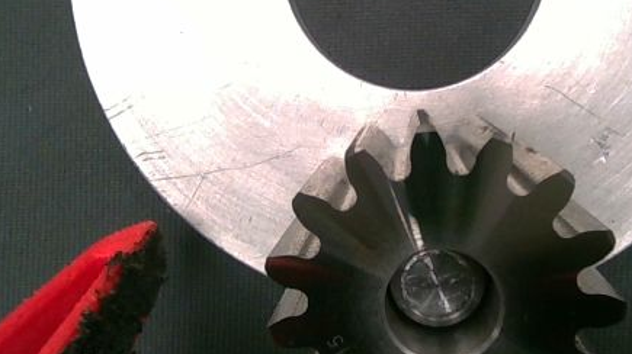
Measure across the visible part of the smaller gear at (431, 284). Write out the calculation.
True span ~ 4.8 cm
Edges: (281, 284), (606, 284)
Span in pixels = 606 - 281 = 325 px
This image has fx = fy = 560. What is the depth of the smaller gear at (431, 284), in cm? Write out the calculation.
Depth = focal length * true span / span in pixels = 560 * 4.8 / 325 = 8.3 cm
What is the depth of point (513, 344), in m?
0.082
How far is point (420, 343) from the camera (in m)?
0.084
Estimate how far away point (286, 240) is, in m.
0.085
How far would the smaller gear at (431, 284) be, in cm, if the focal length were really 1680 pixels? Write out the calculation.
Depth = focal length * true span / span in pixels = 1680 * 4.8 / 325 = 24.8 cm
